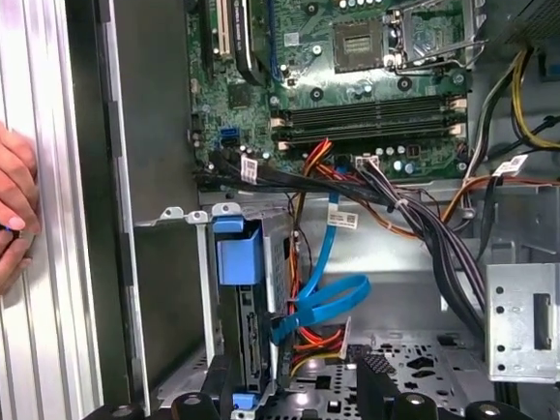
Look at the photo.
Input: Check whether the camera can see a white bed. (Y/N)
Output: N
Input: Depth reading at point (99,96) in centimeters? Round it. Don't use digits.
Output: twenty-one centimetres
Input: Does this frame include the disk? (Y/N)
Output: Y
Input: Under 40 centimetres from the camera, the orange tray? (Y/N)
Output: no orange tray in this image
